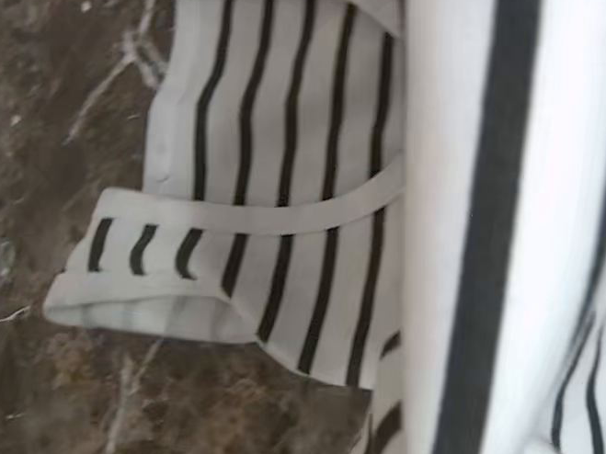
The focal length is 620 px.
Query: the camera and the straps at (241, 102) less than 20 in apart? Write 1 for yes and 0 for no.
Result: 1
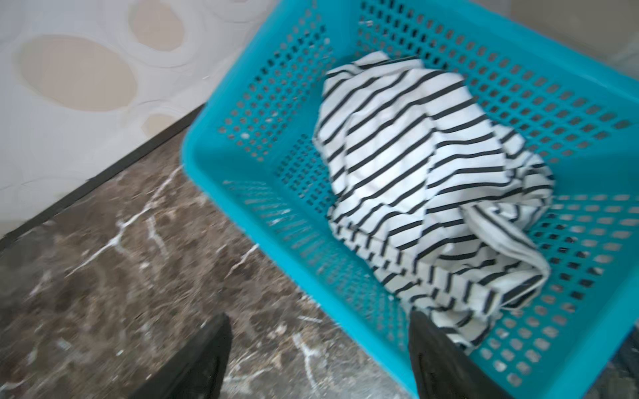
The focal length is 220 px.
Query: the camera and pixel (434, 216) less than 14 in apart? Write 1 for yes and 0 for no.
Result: 1
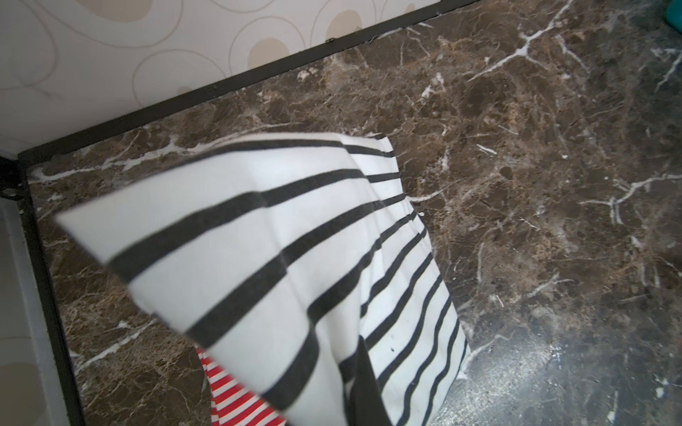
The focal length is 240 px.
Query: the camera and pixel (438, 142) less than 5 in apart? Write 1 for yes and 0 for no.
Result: 0
